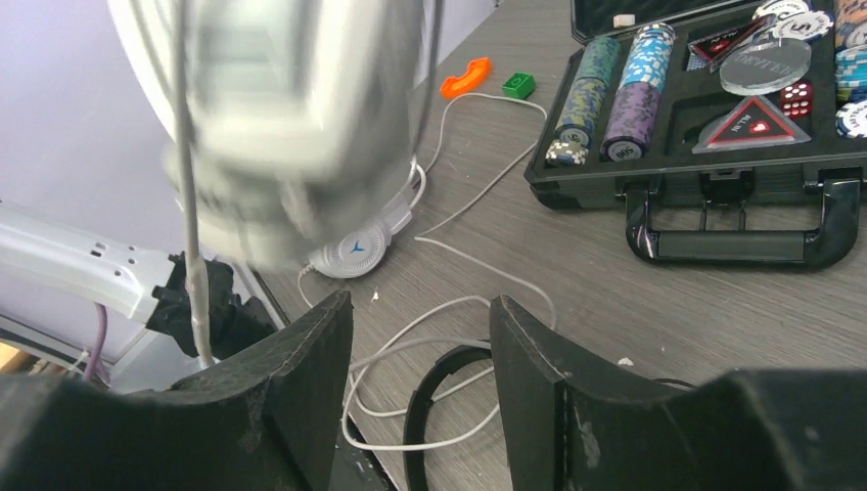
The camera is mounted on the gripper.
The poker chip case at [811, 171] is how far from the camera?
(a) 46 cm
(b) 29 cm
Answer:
(b) 29 cm
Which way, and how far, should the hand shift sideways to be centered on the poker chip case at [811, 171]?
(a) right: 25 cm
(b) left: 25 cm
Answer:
(a) right: 25 cm
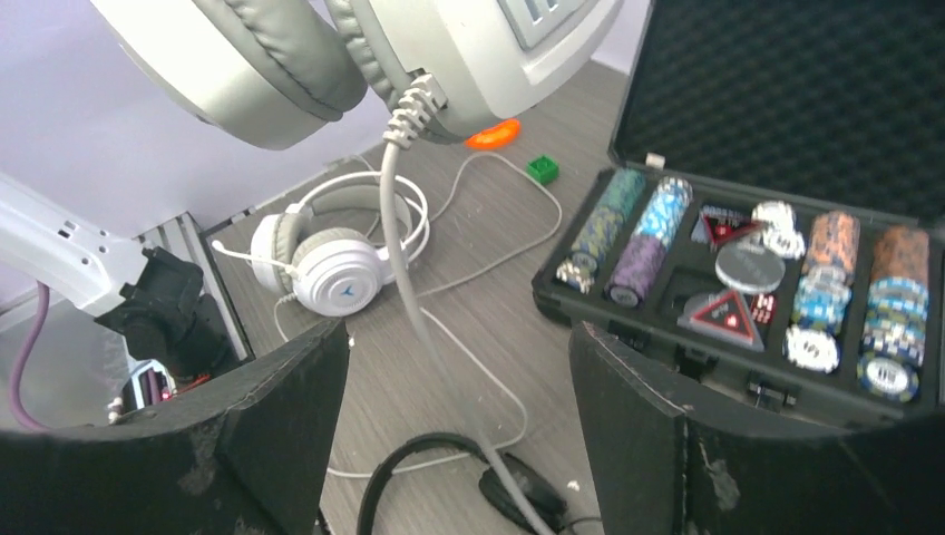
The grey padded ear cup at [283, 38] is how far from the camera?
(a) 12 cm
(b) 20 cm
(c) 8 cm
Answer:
(a) 12 cm
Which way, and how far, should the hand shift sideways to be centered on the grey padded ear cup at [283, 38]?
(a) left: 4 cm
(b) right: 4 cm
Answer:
(a) left: 4 cm
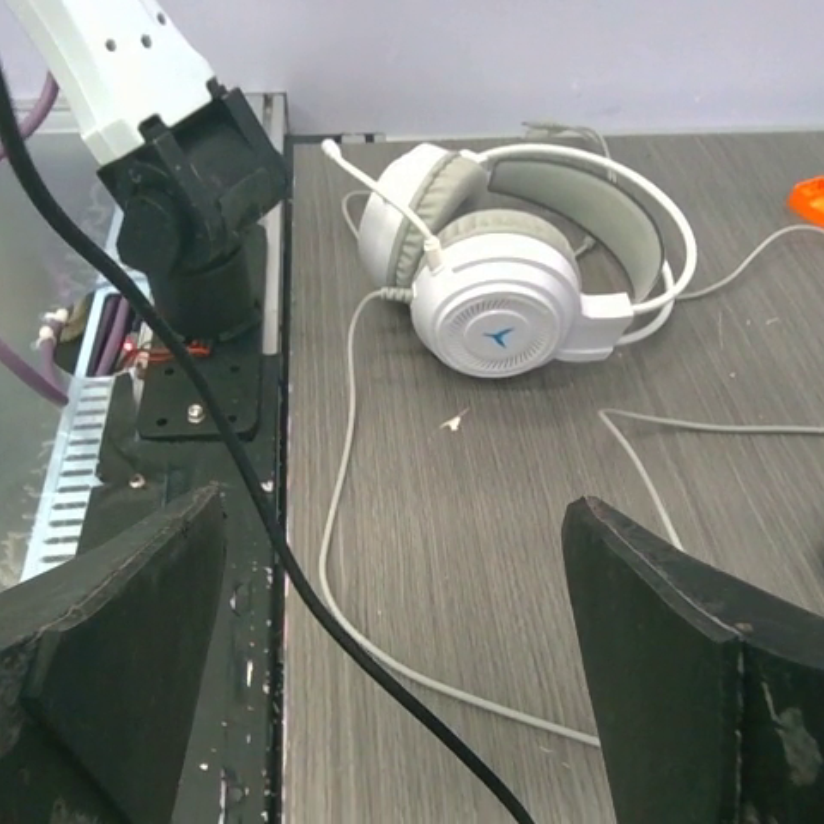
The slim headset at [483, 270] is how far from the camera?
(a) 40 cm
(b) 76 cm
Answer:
(a) 40 cm
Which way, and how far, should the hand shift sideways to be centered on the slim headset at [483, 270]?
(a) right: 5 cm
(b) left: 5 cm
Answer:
(a) right: 5 cm
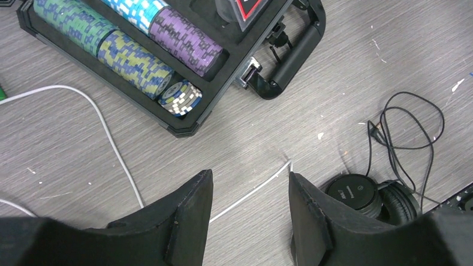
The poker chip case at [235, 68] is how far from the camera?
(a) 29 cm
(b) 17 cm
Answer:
(a) 29 cm
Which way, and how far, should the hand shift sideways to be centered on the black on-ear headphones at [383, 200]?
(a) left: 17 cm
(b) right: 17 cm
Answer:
(b) right: 17 cm
